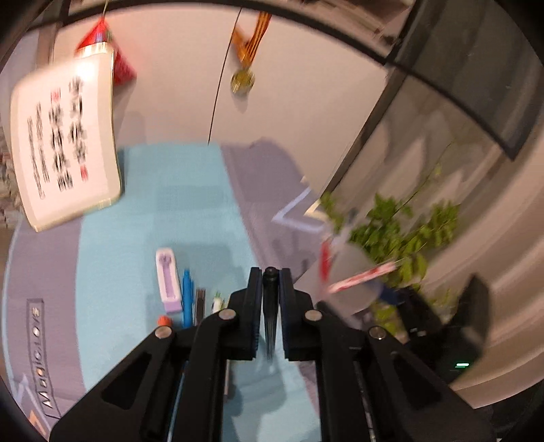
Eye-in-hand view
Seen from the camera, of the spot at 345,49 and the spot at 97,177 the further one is the spot at 345,49.
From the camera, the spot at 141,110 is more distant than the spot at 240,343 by 36.0 cm.
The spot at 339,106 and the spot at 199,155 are 49.3 cm apart.
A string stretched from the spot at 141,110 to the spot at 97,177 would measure 33.5 cm.
